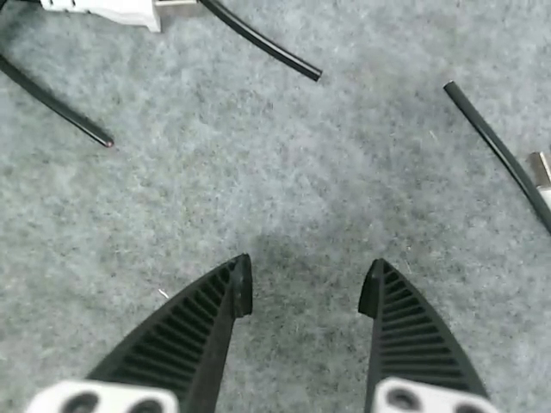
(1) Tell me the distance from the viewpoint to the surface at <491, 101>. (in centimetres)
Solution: 17.1 centimetres
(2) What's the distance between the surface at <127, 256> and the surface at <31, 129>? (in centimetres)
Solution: 5.4 centimetres
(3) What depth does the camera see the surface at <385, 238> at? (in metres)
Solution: 0.155 metres
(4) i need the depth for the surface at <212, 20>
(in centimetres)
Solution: 14.9 centimetres
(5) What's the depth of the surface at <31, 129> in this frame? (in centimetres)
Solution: 13.3 centimetres
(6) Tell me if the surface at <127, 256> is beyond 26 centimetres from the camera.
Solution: No
